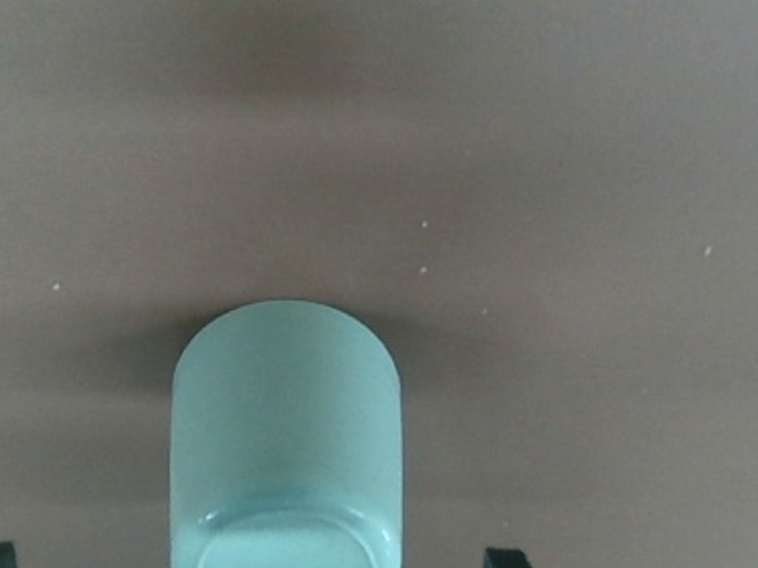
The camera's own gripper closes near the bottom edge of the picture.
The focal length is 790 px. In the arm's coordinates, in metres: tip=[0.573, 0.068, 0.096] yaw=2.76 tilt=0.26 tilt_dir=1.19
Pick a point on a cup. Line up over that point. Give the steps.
Cup: pixel (287, 470)
Going straight down, the gripper lands at: (261, 507)
Error right in the picture ≈ 0.007 m
Error up in the picture ≈ 0.005 m
Picture right, in the arm's axes = (cos(yaw), sin(yaw)) = (cos(2.76), sin(2.76)) = (-0.928, 0.372)
Picture up, in the arm's axes = (-sin(yaw), cos(yaw)) = (-0.372, -0.928)
Move = error right × picture right + error up × picture up = 0.007 × (-0.928, 0.372) + 0.005 × (-0.372, -0.928) = (-0.008, -0.002) m
Target = tip + move = (0.573, 0.068) + (-0.008, -0.002) = (0.565, 0.066) m
Length of the move = √((-0.008)² + (-0.002)²) = 0.008 m
Already lined up (within 0.02 m)? 0.008 < 0.02, so yes
